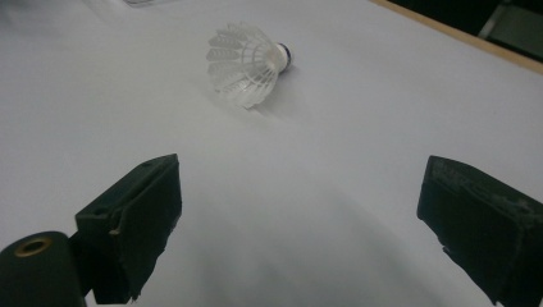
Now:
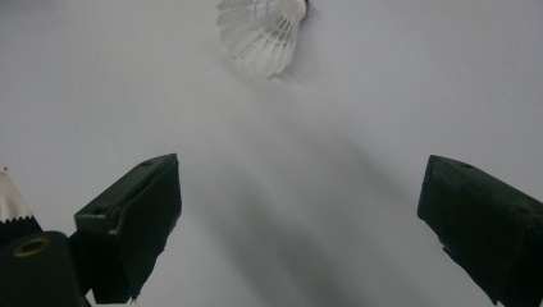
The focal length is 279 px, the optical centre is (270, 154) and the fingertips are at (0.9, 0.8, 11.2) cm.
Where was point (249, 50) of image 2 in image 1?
[233, 87]
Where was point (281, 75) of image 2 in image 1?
[260, 110]
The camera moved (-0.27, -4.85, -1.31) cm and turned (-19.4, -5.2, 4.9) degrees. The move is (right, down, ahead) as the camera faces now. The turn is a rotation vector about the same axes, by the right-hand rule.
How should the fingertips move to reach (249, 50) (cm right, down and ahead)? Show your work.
In image 1: (233, 87)
Lens distortion: small
Without the rotation = (233, 87) rotated by (19.4, 5.2, -4.9) degrees = (244, -22)
Disparity in y = -22 − 50 = -72 px
Pixels from centre = -22 − 154 = -176 px
Depth = (focal length × move down − pixels from centre × move ahead) / disparity = (279 × (-4.85) − (-176) × (-1.31)) / (-72) = (-1353.15 − 230.56) / (-72) = -1583.71 / (-72) = 22.0 cm
Right of the camera = (x − centre x) × depth / focal length = (249 − 270) × 22.0 / 279 = -1.7 cm
Down from the camera = (y − centre y) × depth / focal length = (50 − 154) × 22.0 / 279 = -8.2 cm
From the fingertips = (right, down, depth) − fingertips = (-1.7, -8.2, 22.0) − (0.9, 0.8, 11.2) = (-2.6, -9.0, 10.8) cm
Would closing now pinch that exact spot? no
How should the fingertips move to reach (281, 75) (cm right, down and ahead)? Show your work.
In image 1: (260, 110)
Lens distortion: small
Without the rotation = (260, 110) rotated by (19.4, 5.2, -4.9) degrees = (277, 3)
Disparity in y = 3 − 75 = -72 px
Pixels from centre = 3 − 154 = -151 px
Depth = (focal length × move down − pixels from centre × move ahead) / disparity = (279 × (-4.85) − (-151) × (-1.31)) / (-72) = (-1353.15 − 197.81) / (-72) = -1550.96 / (-72) = 21.5 cm
Right of the camera = (x − centre x) × depth / focal length = (281 − 270) × 21.5 / 279 = 0.8 cm
Down from the camera = (y − centre y) × depth / focal length = (75 − 154) × 21.5 / 279 = -6.1 cm
From the fingertips = (right, down, depth) − fingertips = (0.8, -6.1, 21.5) − (0.9, 0.8, 11.2) = (-0.1, -6.9, 10.3) cm
Would closing now pinch that exact spot? no
